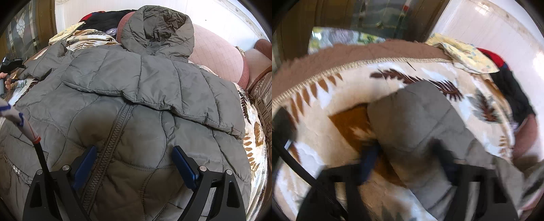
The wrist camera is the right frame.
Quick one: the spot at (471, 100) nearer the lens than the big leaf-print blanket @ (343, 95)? Nope
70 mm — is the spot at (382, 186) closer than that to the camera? Nope
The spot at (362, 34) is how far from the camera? Around 36.6 cm
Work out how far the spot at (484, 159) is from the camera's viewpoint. Around 13.7 cm
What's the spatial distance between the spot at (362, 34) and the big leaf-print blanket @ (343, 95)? Around 45.9 cm
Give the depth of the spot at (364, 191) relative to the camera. Around 8.0 cm
